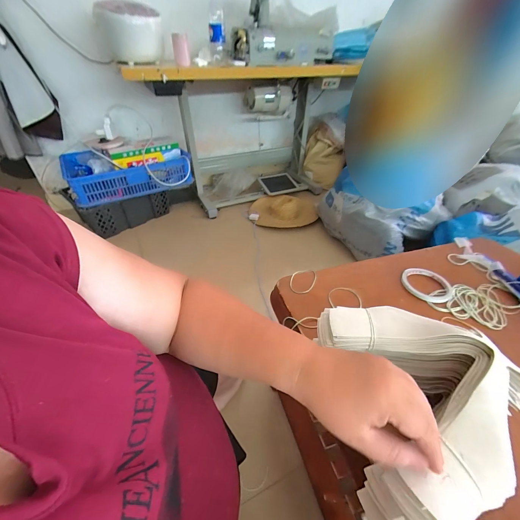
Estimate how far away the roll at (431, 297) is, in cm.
54.2
